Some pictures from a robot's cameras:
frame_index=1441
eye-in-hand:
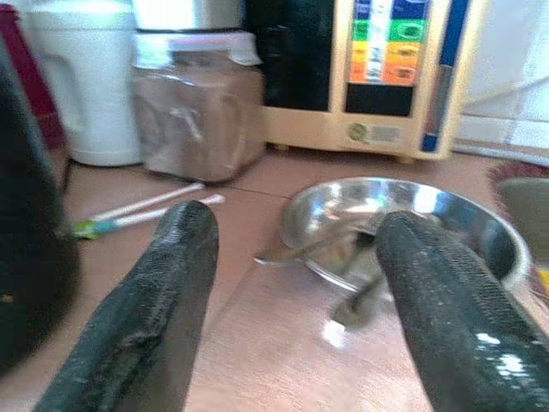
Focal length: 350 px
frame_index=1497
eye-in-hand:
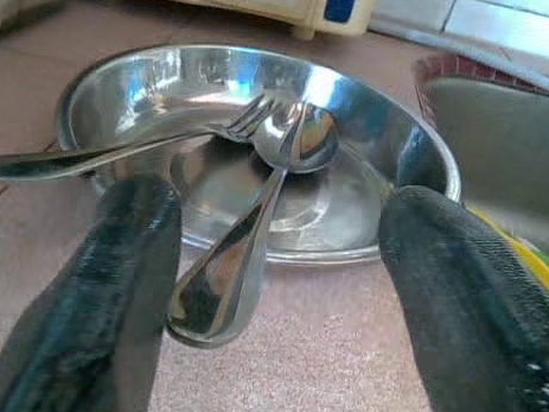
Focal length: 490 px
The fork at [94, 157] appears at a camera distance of 6 inches.
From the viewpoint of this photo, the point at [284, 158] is 9 inches away.
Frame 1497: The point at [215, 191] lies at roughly 8 inches from the camera.
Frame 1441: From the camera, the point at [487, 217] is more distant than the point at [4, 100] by 3 inches.
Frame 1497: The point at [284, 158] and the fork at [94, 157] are 4 inches apart.
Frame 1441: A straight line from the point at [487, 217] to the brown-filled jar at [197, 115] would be 10 inches long.
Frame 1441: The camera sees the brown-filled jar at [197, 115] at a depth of 13 inches.
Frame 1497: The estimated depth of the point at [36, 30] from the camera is 12 inches.
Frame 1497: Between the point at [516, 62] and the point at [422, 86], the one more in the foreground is the point at [422, 86].
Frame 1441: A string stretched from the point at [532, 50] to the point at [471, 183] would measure 8 inches.
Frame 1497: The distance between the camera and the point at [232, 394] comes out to 5 inches.
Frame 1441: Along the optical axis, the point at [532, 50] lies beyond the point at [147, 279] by 15 inches.
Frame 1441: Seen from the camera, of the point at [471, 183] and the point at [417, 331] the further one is the point at [471, 183].
